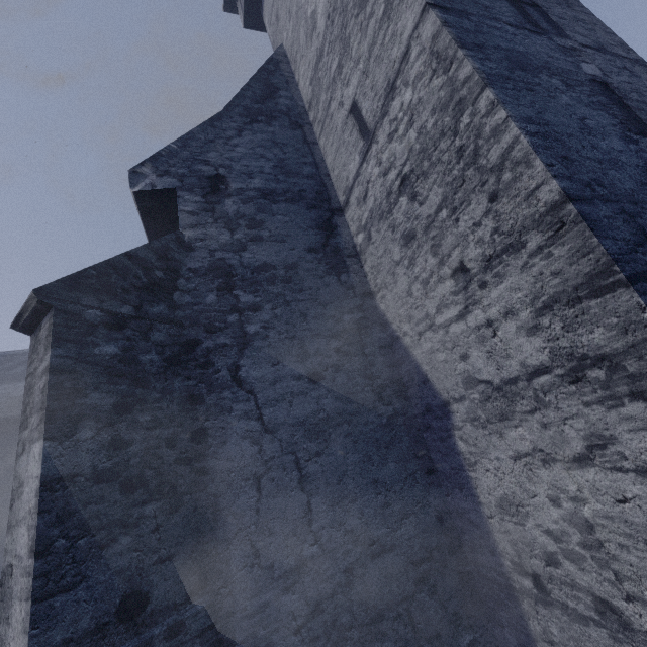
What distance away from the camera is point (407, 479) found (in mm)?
3473

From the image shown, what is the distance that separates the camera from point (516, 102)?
2477 millimetres

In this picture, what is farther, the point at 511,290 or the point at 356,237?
the point at 356,237

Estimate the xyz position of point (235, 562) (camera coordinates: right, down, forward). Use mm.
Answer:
(-766, 2070, 2801)

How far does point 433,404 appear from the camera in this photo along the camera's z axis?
3510 mm

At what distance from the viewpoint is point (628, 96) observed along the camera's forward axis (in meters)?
3.26

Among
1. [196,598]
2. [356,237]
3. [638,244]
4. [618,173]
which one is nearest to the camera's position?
[638,244]

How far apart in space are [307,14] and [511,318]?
6293mm

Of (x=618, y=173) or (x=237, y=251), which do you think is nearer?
(x=618, y=173)

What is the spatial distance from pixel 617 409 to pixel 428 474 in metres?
2.09

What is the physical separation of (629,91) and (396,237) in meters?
2.72

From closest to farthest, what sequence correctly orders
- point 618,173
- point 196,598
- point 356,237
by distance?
point 618,173 < point 196,598 < point 356,237

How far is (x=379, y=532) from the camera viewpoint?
125 inches

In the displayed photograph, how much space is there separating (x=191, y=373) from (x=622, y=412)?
3479 millimetres

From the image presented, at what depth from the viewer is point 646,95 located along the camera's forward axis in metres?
3.44

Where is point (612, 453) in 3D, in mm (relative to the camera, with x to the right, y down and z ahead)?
(1740, 783, 1950)

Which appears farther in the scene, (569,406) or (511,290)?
(511,290)

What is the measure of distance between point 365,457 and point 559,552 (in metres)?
1.71

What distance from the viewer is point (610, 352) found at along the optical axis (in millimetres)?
1902

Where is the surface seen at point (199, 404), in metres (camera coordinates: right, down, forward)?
(-1.26, 0.83, 3.29)

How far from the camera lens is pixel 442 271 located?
124 inches

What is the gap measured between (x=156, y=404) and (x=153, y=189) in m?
2.99

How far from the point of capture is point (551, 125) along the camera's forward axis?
96.6 inches
